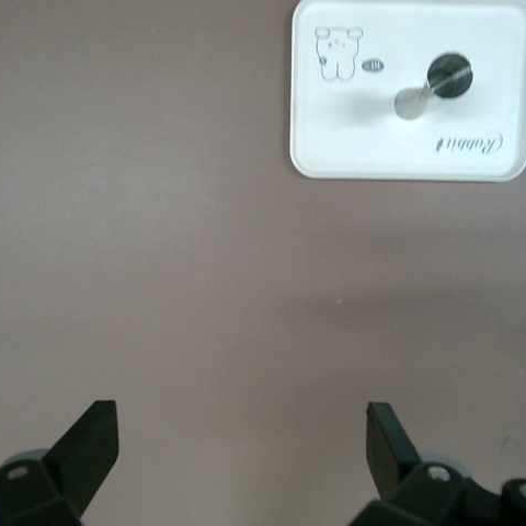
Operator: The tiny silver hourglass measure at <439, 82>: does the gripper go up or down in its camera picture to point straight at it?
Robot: Up.
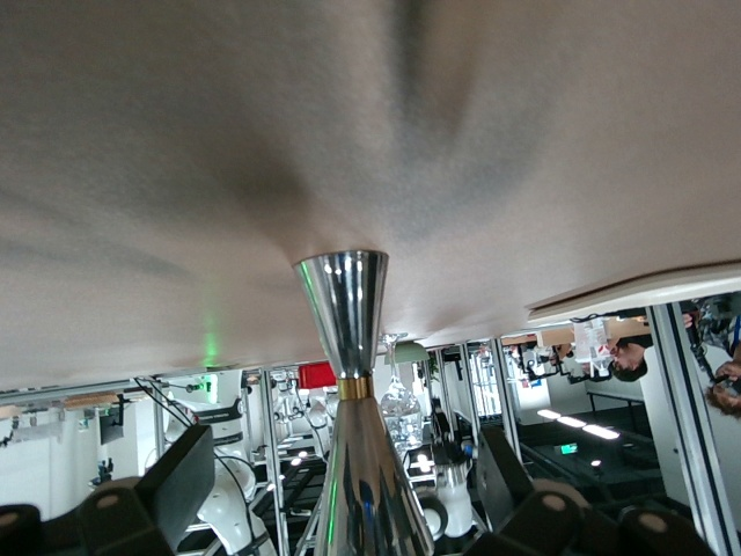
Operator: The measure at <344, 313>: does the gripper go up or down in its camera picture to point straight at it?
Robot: Up.
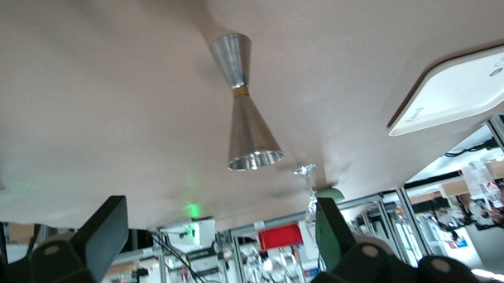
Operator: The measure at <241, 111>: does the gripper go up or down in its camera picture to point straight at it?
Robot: Up.
